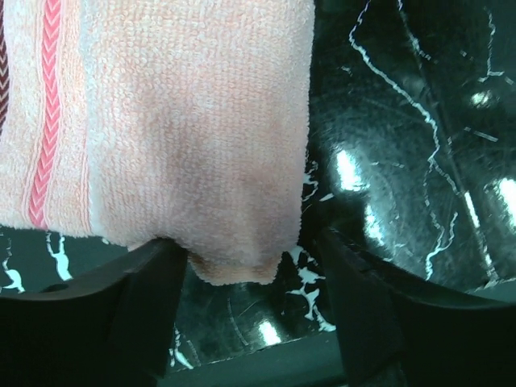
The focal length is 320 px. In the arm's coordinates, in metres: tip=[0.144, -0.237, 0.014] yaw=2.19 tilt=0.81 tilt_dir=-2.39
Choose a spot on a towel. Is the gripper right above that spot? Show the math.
Towel: pixel (155, 114)
Where the gripper would land: (255, 237)
Offset right in the picture: about -0.034 m
Offset up in the picture: about 0.052 m
Picture right, in the arm's axes = (cos(yaw), sin(yaw)) = (cos(2.19), sin(2.19)) = (-0.580, 0.814)
Picture up, in the arm's axes = (-sin(yaw), cos(yaw)) = (-0.814, -0.580)
Move = offset right * picture right + offset up * picture up = -0.034 * (-0.580, 0.814) + 0.052 * (-0.814, -0.580) = (-0.023, -0.058) m
New position = tip + move = (0.144, -0.237) + (-0.023, -0.058) = (0.121, -0.295) m
Distance to move = sqrt((-0.023)^2 + (-0.058)^2) = 0.062 m
Lined up (within 0.02 m)? 0.062 >= 0.02, so no
